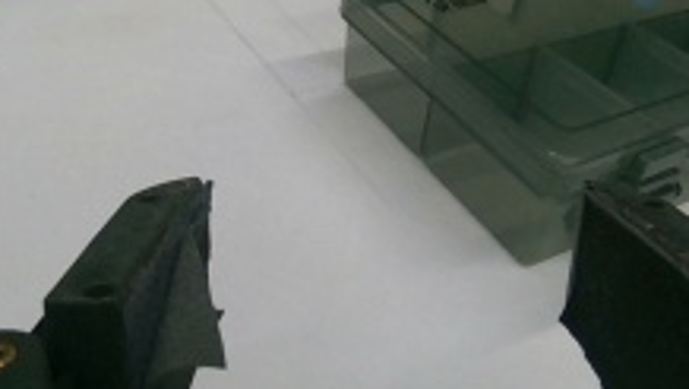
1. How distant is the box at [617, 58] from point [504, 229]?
16.9 centimeters
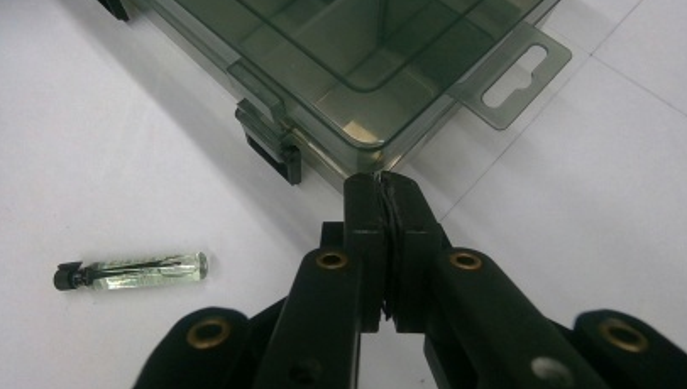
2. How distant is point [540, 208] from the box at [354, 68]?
9.6 centimeters
